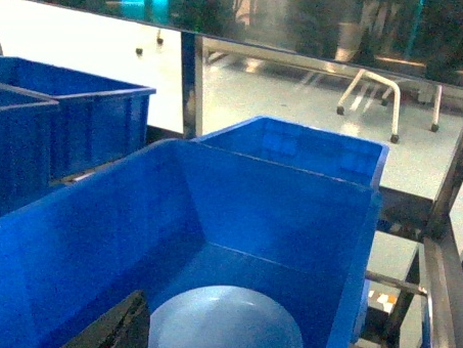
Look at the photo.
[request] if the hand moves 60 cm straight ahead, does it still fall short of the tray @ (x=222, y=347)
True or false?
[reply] False.
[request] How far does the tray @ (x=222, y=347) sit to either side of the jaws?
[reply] 8 cm left, roughly.
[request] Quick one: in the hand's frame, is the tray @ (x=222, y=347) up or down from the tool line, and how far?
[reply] Move the gripper 32 cm down.
